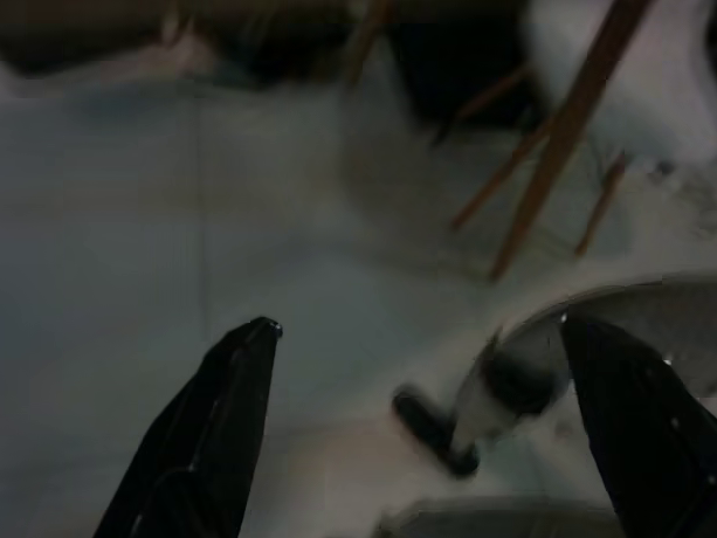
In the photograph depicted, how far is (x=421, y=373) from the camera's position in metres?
0.879

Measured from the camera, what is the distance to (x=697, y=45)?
79.0 centimetres

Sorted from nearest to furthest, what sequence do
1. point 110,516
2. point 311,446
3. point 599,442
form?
point 110,516
point 599,442
point 311,446

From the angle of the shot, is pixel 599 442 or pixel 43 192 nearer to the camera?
pixel 599 442

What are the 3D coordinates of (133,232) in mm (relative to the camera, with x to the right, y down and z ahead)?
(-426, -70, 909)

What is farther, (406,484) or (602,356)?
(406,484)

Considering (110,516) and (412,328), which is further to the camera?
(412,328)

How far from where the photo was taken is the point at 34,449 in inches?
31.99

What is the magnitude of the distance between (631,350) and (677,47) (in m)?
0.950

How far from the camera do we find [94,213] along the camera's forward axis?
2.983ft

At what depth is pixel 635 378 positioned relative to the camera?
82 mm

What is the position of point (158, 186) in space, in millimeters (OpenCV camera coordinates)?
(-402, -166, 961)

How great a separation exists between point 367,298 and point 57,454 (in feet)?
1.969

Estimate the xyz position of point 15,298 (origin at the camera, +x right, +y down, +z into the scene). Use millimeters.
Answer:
(-602, 52, 842)

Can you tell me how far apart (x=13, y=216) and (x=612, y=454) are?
1.051 m

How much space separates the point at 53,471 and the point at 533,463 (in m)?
0.819

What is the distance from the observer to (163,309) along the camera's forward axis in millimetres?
860

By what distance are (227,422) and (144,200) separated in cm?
96.2

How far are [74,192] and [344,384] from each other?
634 millimetres

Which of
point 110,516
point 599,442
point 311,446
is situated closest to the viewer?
point 110,516

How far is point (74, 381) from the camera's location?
83.0cm

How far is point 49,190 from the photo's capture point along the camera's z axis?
91.0 cm

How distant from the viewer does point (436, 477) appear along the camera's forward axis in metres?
0.809
